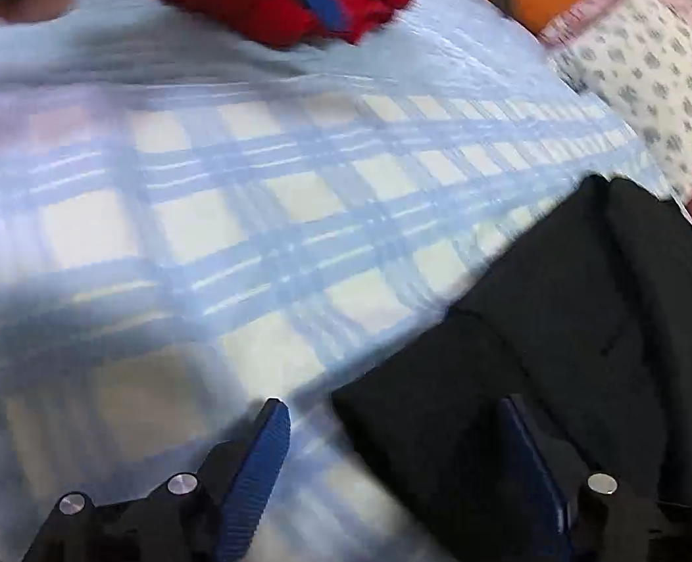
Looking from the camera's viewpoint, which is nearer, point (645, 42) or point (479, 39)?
point (479, 39)

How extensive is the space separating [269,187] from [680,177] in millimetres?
786

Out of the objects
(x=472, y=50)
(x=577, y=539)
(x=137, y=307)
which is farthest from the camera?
(x=472, y=50)

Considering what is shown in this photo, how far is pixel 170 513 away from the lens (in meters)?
0.063

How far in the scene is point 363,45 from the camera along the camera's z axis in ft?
0.785

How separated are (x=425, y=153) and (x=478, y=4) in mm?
633

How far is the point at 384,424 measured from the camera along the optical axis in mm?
113

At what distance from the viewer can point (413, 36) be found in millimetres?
295

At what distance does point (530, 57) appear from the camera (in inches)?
18.54

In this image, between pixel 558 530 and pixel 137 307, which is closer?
pixel 558 530

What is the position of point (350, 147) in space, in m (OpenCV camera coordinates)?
(0.001, -0.056, 0.166)

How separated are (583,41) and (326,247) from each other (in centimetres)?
81.3

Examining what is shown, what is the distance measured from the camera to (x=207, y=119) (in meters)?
0.144

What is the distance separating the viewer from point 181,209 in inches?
4.80

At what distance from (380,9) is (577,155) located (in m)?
0.210

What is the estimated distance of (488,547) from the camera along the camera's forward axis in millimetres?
101

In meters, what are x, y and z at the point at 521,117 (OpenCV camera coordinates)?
(0.136, -0.132, 0.284)

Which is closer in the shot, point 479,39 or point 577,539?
point 577,539

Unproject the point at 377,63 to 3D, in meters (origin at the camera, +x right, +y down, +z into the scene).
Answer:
(0.016, -0.136, 0.227)

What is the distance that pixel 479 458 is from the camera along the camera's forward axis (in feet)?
0.376

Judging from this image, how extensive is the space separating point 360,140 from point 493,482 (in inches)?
5.67

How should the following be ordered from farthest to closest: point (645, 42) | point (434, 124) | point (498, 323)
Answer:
point (645, 42) → point (434, 124) → point (498, 323)
